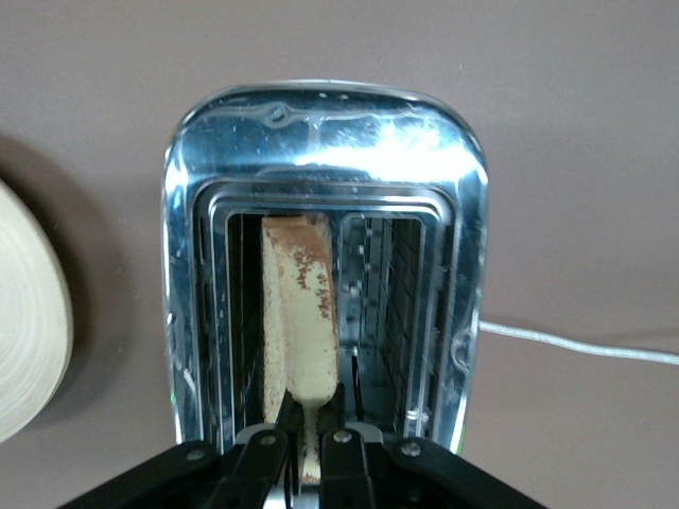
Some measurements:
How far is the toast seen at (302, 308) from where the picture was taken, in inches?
Approximately 5.6 in.
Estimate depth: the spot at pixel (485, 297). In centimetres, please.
I'd estimate 38.3 cm.
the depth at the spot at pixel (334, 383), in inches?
It's about 5.6 in away.
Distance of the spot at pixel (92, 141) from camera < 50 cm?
yes
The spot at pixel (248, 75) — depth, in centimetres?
Approximately 33.8 cm.
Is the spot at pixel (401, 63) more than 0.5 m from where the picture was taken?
no
